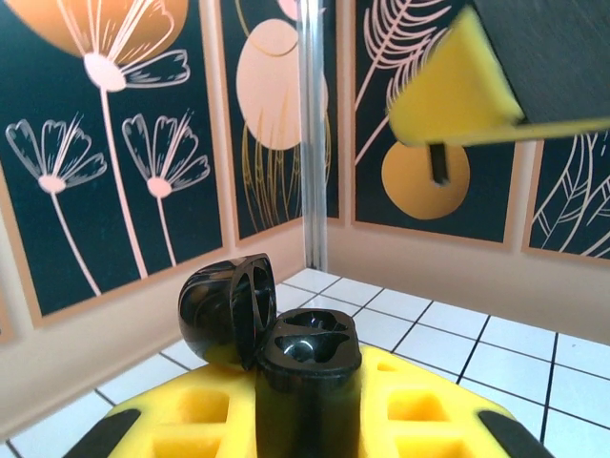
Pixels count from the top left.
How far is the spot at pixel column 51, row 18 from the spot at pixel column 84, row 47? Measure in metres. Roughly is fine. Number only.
0.04

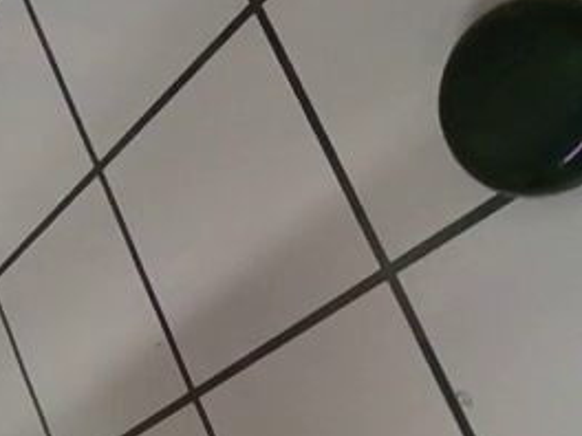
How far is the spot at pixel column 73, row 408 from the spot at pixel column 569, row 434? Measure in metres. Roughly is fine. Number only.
0.22

